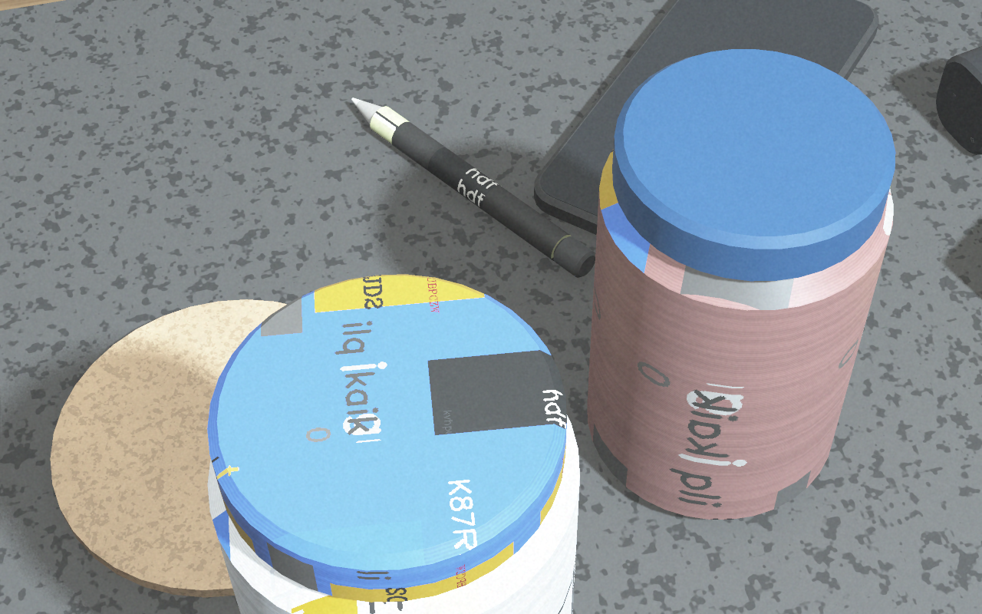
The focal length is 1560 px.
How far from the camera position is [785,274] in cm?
35.0

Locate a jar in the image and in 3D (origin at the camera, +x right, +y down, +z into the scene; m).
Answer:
[394,457], at (-0.017, 0.026, 0.269)

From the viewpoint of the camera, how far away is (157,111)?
0.54 m

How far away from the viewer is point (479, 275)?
490 mm

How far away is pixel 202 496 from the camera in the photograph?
1.430 ft

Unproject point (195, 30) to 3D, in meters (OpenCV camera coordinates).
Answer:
(-0.107, -0.100, 0.565)

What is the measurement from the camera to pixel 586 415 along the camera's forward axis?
456mm

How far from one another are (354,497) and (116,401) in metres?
0.21

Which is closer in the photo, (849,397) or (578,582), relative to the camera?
(578,582)

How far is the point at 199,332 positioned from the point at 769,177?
0.20 m

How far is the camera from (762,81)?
1.223ft

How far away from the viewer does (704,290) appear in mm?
356

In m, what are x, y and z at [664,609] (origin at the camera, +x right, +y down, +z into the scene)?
(0.046, 0.081, 0.416)

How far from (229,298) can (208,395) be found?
4.0 cm

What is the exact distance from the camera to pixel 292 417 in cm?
27.5

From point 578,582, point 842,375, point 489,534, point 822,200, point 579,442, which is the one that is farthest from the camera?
point 579,442

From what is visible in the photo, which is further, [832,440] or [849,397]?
[849,397]

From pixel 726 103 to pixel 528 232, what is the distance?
5.22 inches
